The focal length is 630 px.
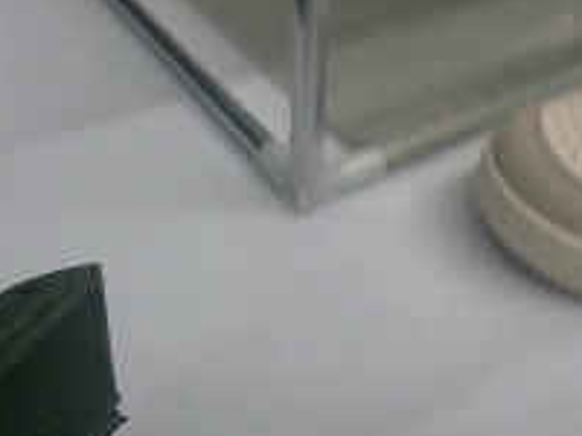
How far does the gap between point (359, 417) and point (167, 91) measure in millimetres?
172

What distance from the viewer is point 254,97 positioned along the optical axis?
26.9 cm

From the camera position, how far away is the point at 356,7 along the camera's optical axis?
0.336 meters

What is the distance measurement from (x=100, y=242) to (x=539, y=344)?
13.7 centimetres

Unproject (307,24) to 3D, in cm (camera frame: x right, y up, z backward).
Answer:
(0.6, 5.9, -19.9)

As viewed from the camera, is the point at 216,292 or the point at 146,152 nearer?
the point at 216,292

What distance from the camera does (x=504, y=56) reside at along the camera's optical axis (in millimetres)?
299

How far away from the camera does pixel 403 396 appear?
0.160 m

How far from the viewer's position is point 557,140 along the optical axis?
187 mm

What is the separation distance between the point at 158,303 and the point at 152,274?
12mm

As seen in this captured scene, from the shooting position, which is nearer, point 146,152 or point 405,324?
point 405,324

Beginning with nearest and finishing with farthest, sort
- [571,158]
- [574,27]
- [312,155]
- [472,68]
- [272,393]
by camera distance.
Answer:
1. [272,393]
2. [571,158]
3. [312,155]
4. [472,68]
5. [574,27]

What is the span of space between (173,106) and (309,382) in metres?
0.145

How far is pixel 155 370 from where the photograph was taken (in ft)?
0.547

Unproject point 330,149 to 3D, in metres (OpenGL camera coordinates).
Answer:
(0.015, 0.025, -0.238)

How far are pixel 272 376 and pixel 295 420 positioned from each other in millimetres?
15

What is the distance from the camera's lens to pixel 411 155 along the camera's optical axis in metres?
0.236

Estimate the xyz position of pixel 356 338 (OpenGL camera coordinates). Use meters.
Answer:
(0.019, -0.034, -0.174)

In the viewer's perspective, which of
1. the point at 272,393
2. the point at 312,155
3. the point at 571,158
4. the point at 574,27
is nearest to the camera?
the point at 272,393

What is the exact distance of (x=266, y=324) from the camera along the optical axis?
0.179m

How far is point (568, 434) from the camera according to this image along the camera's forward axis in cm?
15.0

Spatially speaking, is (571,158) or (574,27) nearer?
(571,158)

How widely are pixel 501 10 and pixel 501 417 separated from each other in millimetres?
253
